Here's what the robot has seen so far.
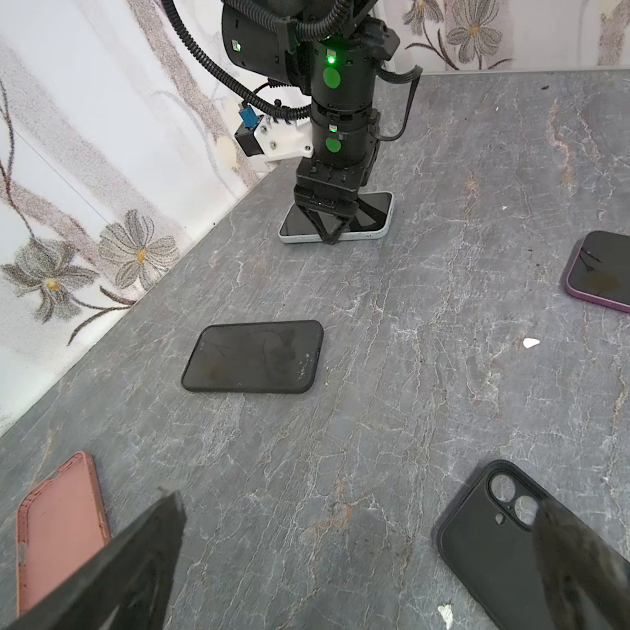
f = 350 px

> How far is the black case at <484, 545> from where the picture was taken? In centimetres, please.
roughly 22.3 centimeters
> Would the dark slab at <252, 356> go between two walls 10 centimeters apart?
yes
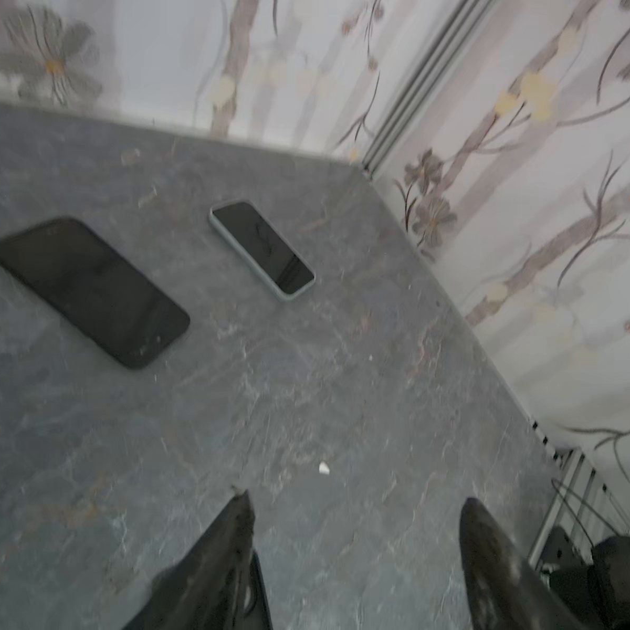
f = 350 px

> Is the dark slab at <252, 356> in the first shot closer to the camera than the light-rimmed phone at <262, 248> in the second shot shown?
yes
